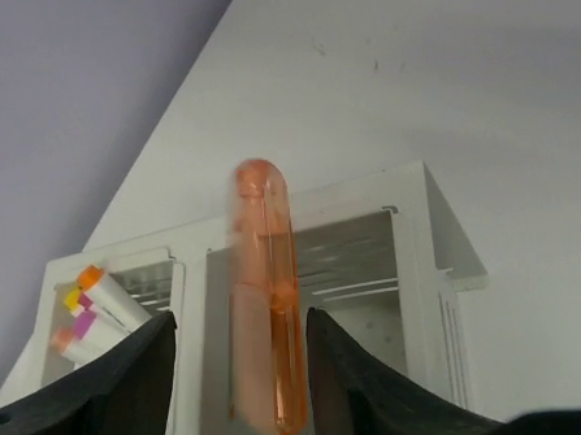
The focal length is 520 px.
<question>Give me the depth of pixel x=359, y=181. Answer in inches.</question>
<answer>7.2 inches.</answer>
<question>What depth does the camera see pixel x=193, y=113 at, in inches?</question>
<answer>17.7 inches.</answer>
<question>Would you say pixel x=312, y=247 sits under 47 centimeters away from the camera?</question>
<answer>Yes.</answer>
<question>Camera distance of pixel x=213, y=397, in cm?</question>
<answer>17.9 centimeters.</answer>
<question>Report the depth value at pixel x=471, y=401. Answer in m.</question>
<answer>0.253 meters.</answer>
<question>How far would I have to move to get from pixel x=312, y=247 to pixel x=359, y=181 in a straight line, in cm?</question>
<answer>3.1 centimeters.</answer>
